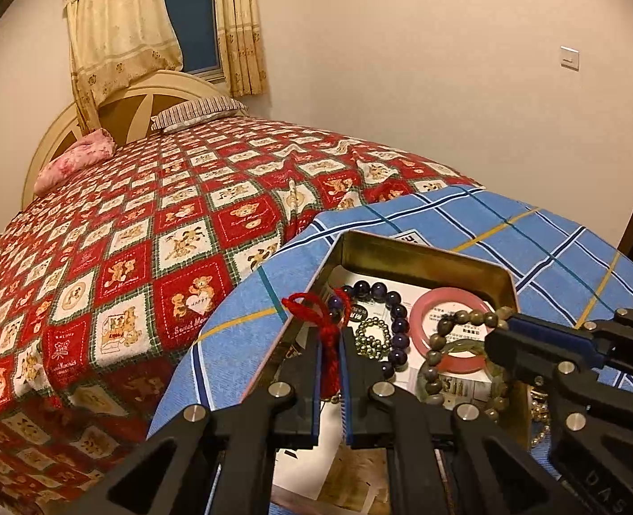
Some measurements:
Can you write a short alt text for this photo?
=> A robot gripper reaches over an open metal box of beaded jewelry on a blue checked cloth, with a bed under a red patterned cover behind it.
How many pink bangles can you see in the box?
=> One pink bangle.
What's the length of the vector from the red patterned cover at pixel (145, 225) to the blue checked towel at pixel (525, 243)? Round it.
=> 55 cm
I'm trying to figure out if point (471, 398) or the open tin box at pixel (413, 252) is closer to the camera. Which?
=> Point (471, 398)
Between the red patterned cover at pixel (145, 225) and the blue checked towel at pixel (525, 243), which is at greater depth?
=> The red patterned cover
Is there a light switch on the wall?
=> Yes, there is a switch on the wall to the right of the bed.
